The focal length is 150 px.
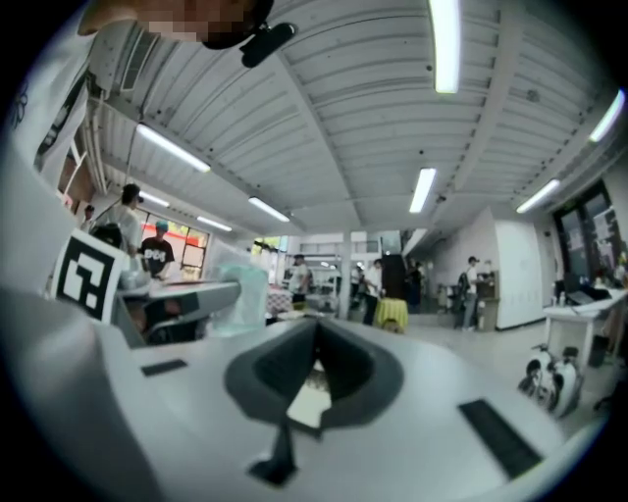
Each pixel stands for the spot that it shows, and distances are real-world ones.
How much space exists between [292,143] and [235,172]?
4.402ft

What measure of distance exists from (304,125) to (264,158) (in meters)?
0.91

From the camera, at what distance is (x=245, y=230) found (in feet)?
16.49

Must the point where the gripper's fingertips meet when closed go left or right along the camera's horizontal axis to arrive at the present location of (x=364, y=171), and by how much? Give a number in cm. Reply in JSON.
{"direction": "right", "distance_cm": 79.2}

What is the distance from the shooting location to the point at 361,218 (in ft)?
12.99

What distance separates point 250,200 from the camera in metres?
2.72

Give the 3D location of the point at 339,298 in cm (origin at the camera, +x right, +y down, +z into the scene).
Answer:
(60.7, 142.4, 397.1)

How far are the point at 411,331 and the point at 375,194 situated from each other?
313.2 cm

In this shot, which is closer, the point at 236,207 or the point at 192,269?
the point at 236,207

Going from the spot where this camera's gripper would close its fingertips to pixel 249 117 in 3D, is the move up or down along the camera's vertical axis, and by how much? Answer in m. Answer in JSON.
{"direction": "up", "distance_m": 1.671}

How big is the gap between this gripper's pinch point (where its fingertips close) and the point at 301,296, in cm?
297.7

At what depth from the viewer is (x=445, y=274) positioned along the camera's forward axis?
153.77 inches

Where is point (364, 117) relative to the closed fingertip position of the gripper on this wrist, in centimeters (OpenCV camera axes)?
(55.3, -156.7, 122.5)

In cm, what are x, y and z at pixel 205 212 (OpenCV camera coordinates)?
(-339.0, -107.8, 378.9)

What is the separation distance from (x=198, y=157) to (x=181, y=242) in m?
4.57

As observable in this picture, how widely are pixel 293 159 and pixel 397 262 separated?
201.99 inches

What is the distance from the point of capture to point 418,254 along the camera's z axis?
16.821ft

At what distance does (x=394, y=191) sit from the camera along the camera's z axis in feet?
8.63

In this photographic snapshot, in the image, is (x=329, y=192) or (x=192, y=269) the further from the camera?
(x=192, y=269)

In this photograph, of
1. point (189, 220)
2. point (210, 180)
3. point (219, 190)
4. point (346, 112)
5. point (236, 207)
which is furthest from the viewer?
point (189, 220)

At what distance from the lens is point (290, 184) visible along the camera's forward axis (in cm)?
277.0

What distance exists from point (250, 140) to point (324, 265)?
3.54 m

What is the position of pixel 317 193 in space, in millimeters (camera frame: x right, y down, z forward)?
(3, -1144, 3004)

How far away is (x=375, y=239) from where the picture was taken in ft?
17.29

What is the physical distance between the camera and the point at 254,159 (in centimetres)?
211.1

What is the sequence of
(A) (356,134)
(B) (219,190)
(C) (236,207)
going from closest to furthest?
(A) (356,134) → (B) (219,190) → (C) (236,207)

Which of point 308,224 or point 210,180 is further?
point 308,224
